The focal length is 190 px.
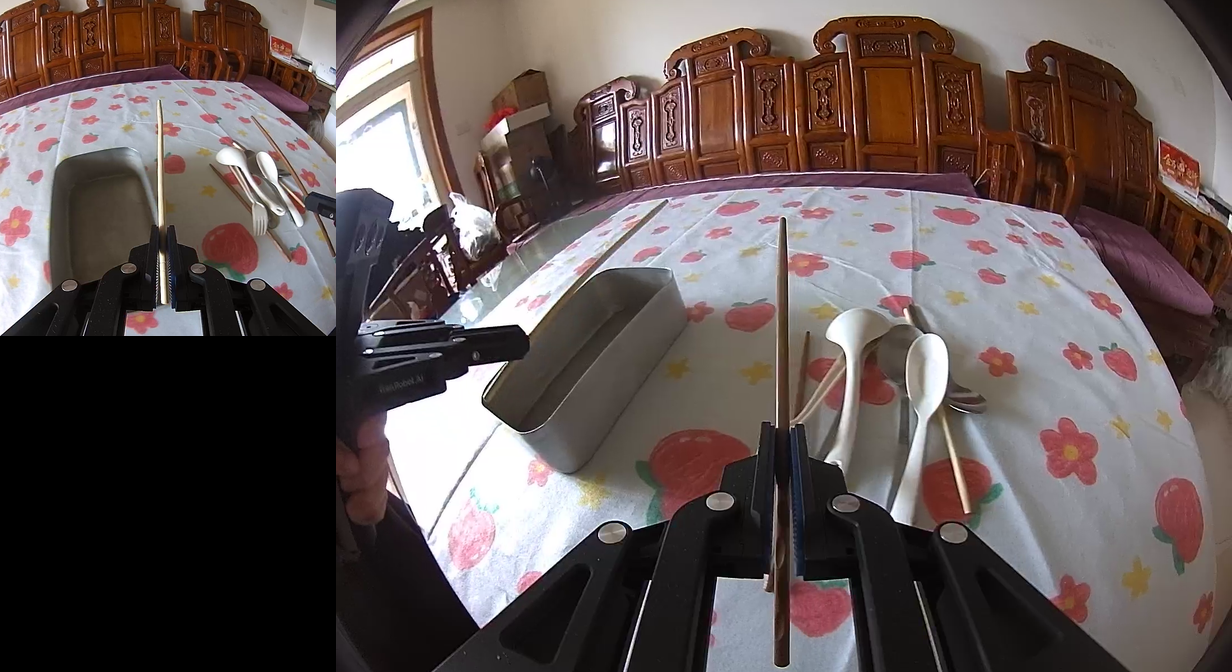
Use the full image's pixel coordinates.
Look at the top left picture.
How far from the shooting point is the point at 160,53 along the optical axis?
1.113 meters

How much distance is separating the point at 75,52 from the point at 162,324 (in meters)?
1.332

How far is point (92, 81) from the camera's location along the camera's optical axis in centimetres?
94.9

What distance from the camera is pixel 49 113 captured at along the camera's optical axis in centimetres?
45.1

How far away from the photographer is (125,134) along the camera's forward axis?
380mm

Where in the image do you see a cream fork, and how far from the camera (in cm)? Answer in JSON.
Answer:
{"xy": [259, 217], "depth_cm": 23.7}

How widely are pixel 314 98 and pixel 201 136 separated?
1.449m

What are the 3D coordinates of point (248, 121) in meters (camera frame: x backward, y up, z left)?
(-0.466, 0.125, -0.213)

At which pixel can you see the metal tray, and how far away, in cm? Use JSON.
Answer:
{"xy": [98, 208], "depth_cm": 25.0}

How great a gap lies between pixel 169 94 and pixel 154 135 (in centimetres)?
22.6

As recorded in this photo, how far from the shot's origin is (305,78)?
3.312 ft

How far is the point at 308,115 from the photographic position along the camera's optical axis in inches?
40.65

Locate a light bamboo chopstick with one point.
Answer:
(160,165)

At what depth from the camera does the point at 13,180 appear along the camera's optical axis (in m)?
0.272

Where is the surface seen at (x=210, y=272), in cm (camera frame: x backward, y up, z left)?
(-7.2, -4.5, -1.9)

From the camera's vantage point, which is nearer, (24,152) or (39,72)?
(24,152)

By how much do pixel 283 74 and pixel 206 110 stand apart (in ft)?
3.991

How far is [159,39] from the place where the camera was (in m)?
1.063

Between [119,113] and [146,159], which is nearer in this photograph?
[146,159]

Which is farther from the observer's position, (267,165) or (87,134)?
(87,134)
